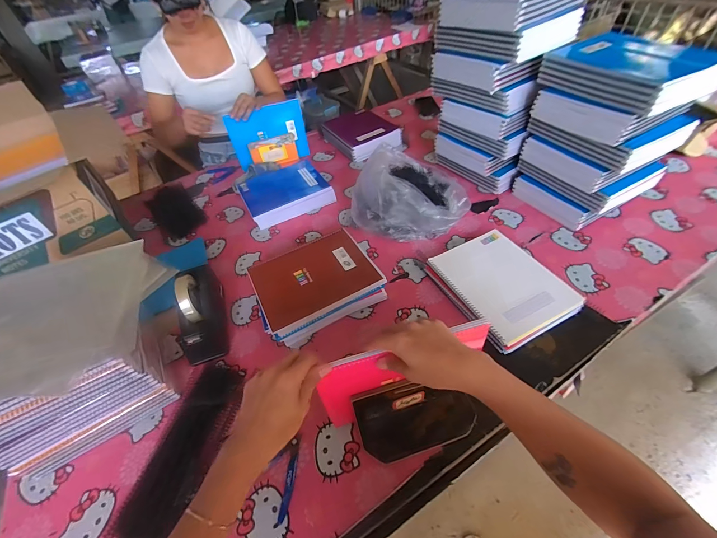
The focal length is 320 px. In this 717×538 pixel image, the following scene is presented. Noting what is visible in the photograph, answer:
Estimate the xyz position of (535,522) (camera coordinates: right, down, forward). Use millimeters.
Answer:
(651, 929, 1185)

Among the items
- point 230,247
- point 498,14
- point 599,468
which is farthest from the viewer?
point 230,247

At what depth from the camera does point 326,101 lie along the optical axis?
8.267 feet

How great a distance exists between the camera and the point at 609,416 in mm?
1411

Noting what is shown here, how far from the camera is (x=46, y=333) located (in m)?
0.560

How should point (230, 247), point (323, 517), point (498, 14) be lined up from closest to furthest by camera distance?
point (323, 517)
point (498, 14)
point (230, 247)

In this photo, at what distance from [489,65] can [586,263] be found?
0.523 meters

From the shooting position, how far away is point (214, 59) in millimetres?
1122

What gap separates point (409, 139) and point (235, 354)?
989 mm

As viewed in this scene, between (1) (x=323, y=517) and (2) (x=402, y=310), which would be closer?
(1) (x=323, y=517)

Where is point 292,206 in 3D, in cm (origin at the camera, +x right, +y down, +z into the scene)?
(-20.2, -19.0, 97.3)

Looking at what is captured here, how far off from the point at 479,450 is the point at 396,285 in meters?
0.370

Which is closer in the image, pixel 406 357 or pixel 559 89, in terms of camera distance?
pixel 406 357

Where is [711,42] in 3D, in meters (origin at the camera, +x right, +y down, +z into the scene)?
(1.613, -1.038, 1.468)

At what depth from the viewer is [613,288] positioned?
718 millimetres

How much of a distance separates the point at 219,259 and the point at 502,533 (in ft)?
4.605

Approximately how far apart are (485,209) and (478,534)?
46.35 inches

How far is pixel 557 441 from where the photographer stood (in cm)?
33.4

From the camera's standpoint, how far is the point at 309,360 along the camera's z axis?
1.316ft

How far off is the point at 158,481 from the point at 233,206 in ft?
2.612

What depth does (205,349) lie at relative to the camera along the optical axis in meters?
0.676

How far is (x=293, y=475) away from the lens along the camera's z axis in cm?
52.6

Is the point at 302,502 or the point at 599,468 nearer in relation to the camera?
the point at 599,468
